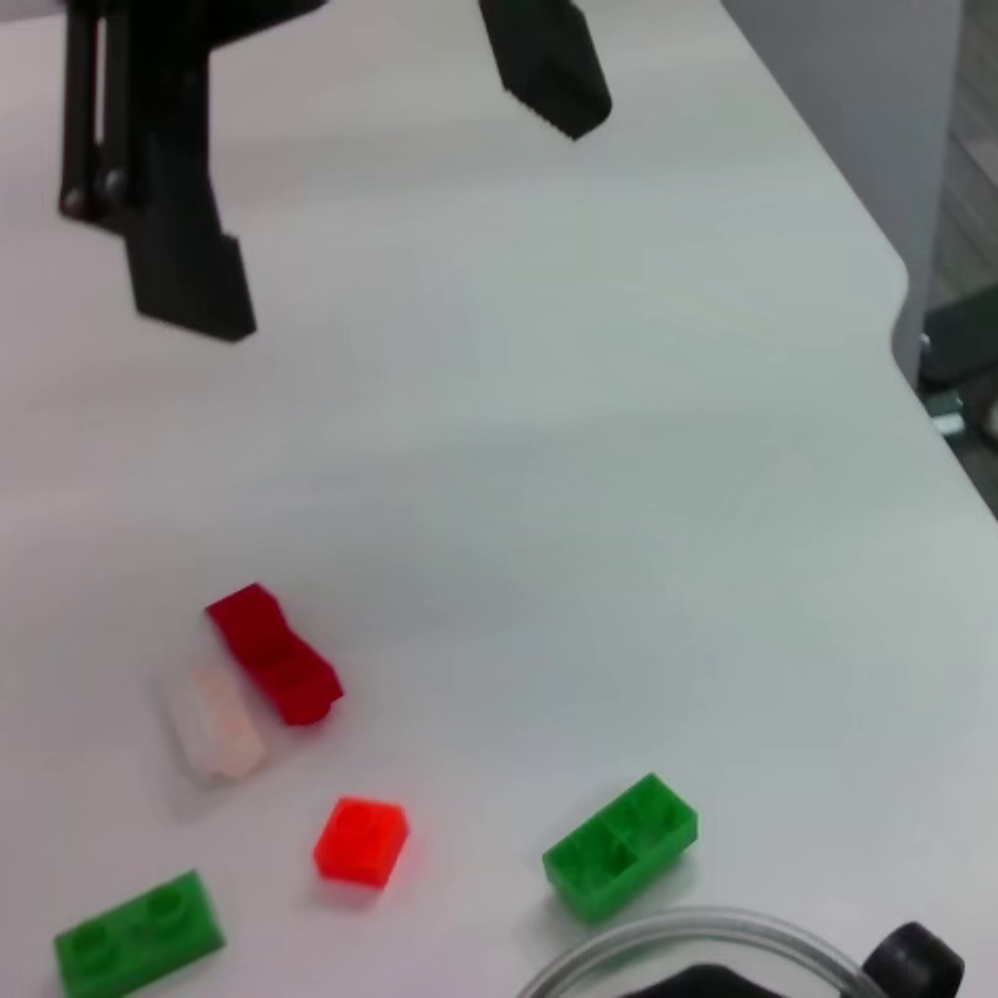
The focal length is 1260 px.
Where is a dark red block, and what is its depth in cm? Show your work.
Location: (273, 649)
Edges: (249, 676), (299, 636)
Size in the image = √((299 - 249)² + (676 - 636)²) = 64 px
Physical size ≈ 1.6 cm
Distance from the camera = focal length × physical size / size in the image = 1260 × 1.6 / 64 = 31.5 cm
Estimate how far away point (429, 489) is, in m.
0.386
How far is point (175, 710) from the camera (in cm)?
32.3
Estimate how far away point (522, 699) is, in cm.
32.3
